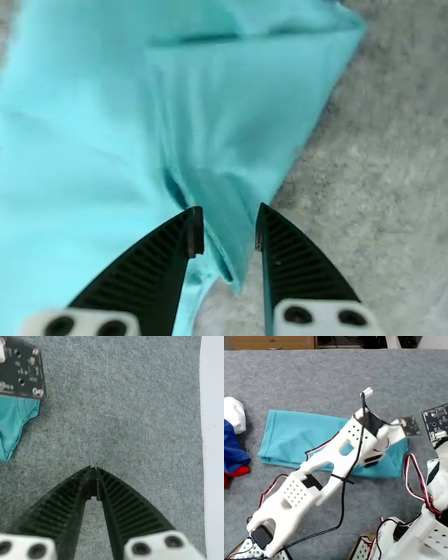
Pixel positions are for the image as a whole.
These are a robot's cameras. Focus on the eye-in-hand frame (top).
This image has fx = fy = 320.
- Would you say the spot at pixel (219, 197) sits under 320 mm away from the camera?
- yep
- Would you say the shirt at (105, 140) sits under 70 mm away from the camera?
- nope
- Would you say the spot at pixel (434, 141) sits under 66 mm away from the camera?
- nope
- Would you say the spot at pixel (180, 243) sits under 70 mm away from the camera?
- nope
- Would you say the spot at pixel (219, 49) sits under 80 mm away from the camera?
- nope
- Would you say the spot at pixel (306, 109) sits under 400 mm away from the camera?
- yep
